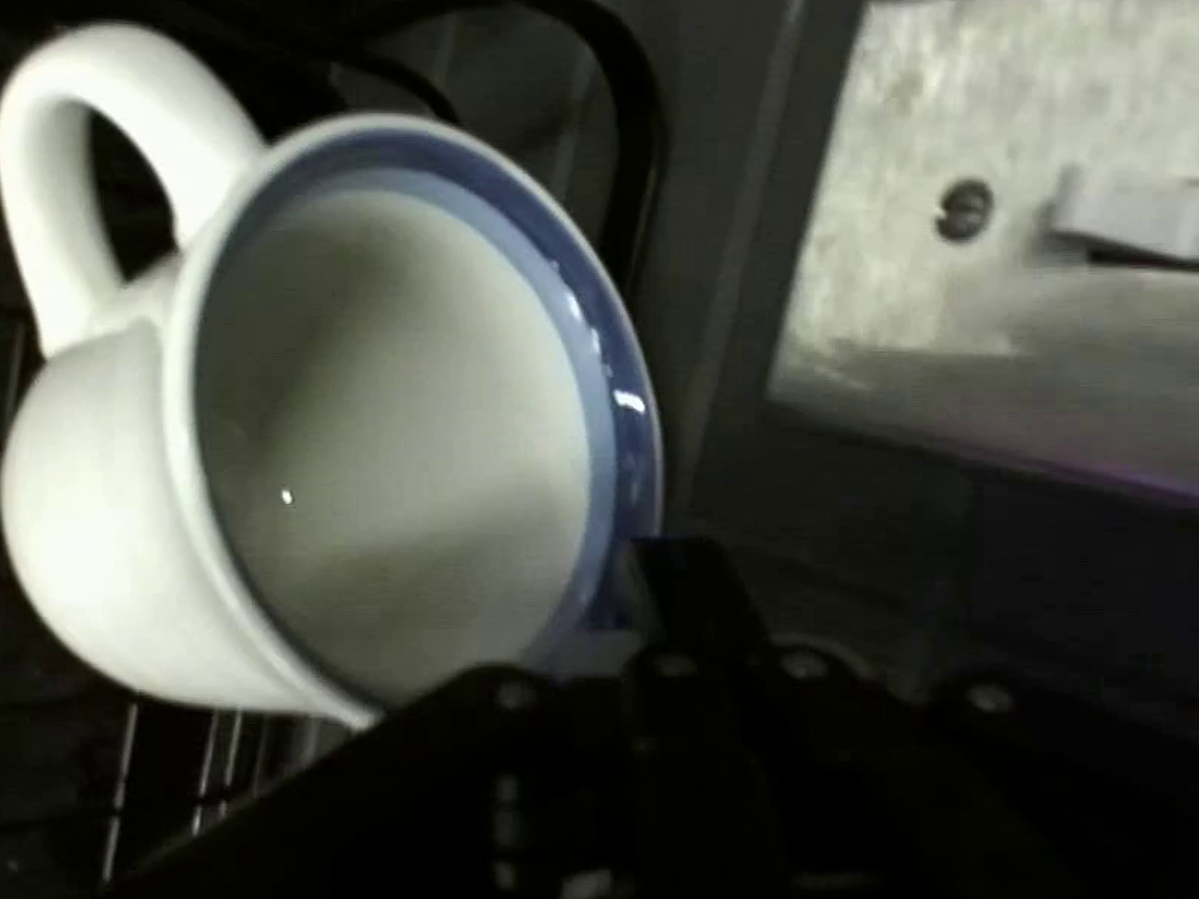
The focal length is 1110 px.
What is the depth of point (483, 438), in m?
0.194
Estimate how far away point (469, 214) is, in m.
0.188
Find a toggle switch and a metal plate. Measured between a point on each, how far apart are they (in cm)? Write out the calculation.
Toggle switch: at (1192, 228), depth ~ 13.1 cm
Metal plate: at (1140, 353), depth ~ 13.8 cm
Difference in the image plane ~ 1.4 cm
Depth difference = 13.8 - 13.1 = 0.7 cm
Distance = sqrt(difference in the image plane**2 + depth difference**2) = sqrt(1.4**2 + 0.7**2) = 1.6 cm
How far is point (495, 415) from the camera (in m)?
0.194
